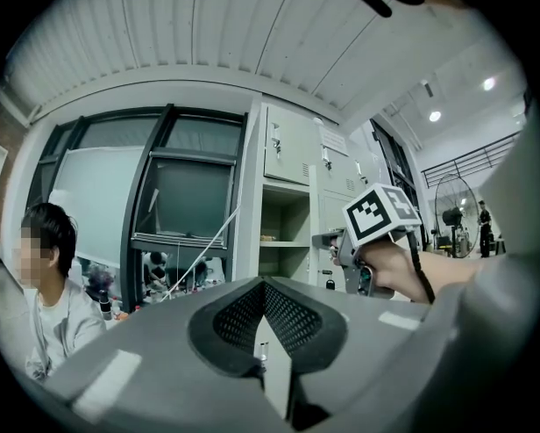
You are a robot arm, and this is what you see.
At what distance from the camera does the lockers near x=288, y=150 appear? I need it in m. Around 0.540 meters.
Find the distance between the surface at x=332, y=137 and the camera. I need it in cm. It's 69.1 centimeters away.
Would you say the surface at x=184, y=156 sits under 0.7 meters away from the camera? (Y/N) N.
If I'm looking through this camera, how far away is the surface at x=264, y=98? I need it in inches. Close to 45.7 inches.
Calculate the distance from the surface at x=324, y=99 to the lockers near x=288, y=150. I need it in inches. Just about 63.1 inches.
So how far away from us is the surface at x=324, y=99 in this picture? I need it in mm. It's 1328 millimeters away.
